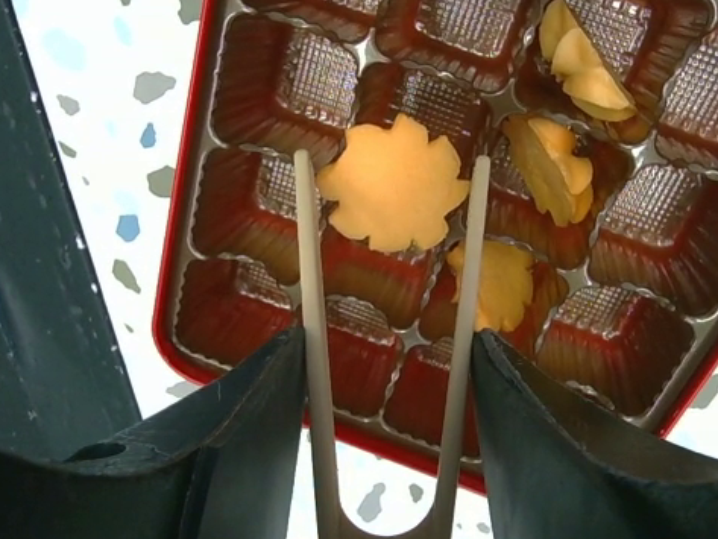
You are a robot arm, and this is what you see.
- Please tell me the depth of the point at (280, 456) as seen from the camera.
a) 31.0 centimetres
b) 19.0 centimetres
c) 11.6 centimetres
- c
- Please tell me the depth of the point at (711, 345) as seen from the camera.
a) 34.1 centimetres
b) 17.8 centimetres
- b
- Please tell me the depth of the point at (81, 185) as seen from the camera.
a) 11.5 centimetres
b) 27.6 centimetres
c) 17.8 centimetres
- b
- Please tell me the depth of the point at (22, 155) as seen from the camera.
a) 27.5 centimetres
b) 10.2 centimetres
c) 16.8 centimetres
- a
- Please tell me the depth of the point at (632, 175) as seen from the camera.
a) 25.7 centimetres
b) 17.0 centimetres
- b
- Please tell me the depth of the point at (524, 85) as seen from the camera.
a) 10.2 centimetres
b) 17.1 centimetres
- b
